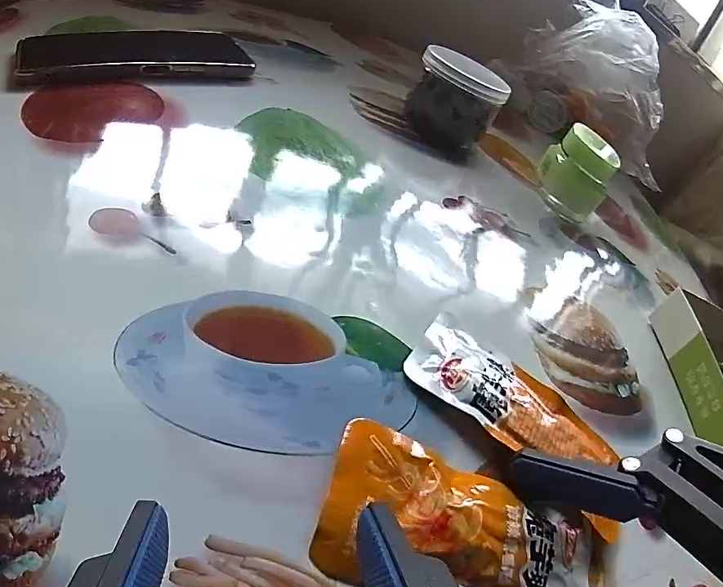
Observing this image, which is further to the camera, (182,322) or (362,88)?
(362,88)

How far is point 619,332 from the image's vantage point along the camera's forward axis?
299 mm

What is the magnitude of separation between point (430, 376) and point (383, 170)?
149 mm

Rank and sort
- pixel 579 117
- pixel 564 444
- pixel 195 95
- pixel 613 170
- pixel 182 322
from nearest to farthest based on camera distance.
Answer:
1. pixel 182 322
2. pixel 564 444
3. pixel 195 95
4. pixel 613 170
5. pixel 579 117

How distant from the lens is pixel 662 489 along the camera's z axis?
14.5 centimetres

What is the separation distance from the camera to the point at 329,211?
0.813 ft

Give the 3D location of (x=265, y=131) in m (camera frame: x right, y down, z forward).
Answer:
(-0.052, -0.096, 0.280)

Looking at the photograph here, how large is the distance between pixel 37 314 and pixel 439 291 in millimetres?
174

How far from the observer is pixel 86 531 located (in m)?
0.110

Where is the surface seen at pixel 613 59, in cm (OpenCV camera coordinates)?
(28.4, -26.4, 45.9)

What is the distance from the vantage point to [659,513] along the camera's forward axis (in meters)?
0.144

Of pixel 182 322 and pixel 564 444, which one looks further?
pixel 564 444

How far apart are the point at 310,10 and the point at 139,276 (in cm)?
46.9

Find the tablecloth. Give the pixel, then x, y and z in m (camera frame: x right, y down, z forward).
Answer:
(1, 264), at (-0.132, -0.017, 0.153)

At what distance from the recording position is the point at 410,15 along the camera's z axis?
0.539 m

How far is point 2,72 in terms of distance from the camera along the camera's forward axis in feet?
0.799

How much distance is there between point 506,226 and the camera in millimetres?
318

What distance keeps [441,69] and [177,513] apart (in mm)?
325
